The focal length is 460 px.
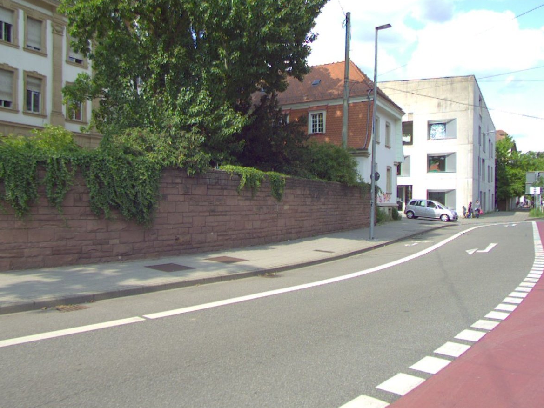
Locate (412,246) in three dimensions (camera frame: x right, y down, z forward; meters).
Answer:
(5.04, 1.48, 17.54)

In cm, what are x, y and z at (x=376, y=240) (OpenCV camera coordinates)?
(409, 140, 1910)

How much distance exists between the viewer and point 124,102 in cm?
1608

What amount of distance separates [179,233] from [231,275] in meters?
2.99

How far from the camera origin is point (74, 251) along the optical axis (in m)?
10.2

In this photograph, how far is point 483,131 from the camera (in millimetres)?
54988

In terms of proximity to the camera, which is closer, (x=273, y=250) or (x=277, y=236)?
(x=273, y=250)

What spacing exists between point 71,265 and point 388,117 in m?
28.3

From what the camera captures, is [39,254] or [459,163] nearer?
[39,254]

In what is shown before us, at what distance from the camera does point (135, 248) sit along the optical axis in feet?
37.3

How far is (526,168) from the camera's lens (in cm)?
7915

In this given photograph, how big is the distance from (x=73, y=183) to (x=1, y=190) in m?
1.49

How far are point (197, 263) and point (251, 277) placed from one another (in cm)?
158

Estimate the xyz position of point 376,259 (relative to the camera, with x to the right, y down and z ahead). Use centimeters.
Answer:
(301, 155, 1398)

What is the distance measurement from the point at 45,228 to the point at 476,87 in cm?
4732

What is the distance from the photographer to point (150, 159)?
11.6m

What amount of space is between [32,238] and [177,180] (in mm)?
4165

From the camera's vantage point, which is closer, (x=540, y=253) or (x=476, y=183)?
(x=540, y=253)

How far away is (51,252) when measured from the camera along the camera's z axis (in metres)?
9.74

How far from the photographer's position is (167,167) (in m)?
12.2

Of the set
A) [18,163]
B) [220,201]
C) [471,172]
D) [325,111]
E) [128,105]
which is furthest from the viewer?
[471,172]

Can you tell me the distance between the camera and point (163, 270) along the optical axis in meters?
10.0

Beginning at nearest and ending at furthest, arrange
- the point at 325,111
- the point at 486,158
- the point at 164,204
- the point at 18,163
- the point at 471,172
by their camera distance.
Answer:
the point at 18,163 → the point at 164,204 → the point at 325,111 → the point at 471,172 → the point at 486,158
